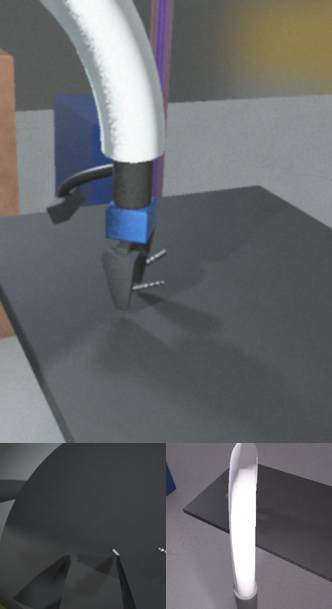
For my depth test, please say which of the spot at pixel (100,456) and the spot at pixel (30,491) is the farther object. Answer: spot at pixel (30,491)
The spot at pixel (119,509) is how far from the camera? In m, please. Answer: 0.101
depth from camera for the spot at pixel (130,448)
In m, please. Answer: 0.074
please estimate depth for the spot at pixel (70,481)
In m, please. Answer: 0.099
